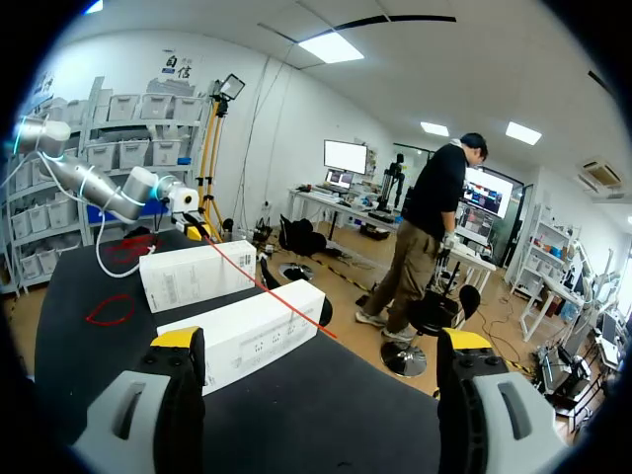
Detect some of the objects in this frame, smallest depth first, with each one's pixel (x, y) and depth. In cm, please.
white cardboard box: [242, 338]; 24.0 cm
white cardboard box: [184, 276]; 35.9 cm
black office stool: [435, 312]; 114.3 cm
white storage bin: [165, 152]; 128.0 cm
white storage bin: [187, 109]; 129.9 cm
computer monitor: [344, 156]; 241.1 cm
computer monitor: [344, 180]; 253.7 cm

